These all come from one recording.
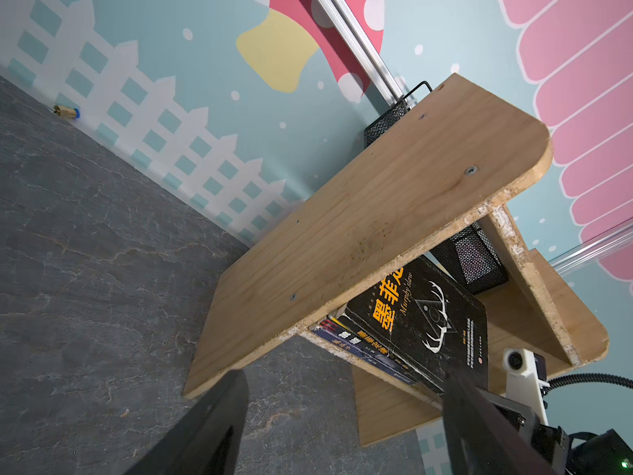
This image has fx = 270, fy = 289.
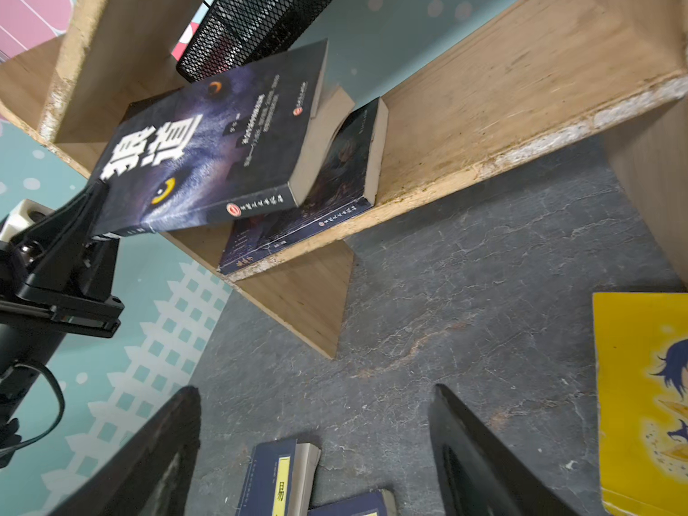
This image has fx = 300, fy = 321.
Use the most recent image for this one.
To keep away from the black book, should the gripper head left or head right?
right
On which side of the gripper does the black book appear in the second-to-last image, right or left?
right
